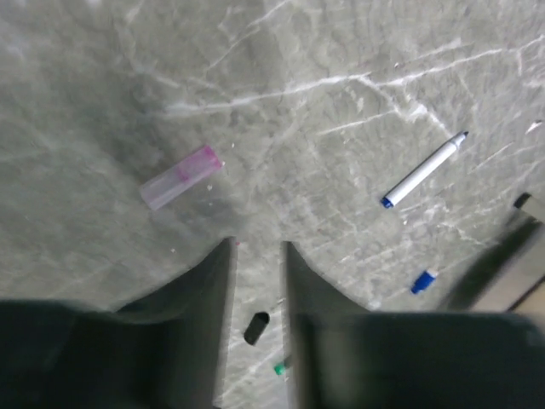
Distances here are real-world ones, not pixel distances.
Point (203, 65) to point (507, 105), how far?

~27cm

What's the z-distance of point (65, 80) from the camera?

~12cm

Depth estimate for point (470, 188), please.

~34cm

Need to know the nearer one: point (514, 204) or point (507, 105).

Point (507, 105)

Point (349, 31) — depth?

~16cm

Do you think point (203, 65) or point (236, 221) is closer to the camera?

Point (203, 65)

Judging from the image, how far is point (470, 188) from point (349, 31)?

~25cm

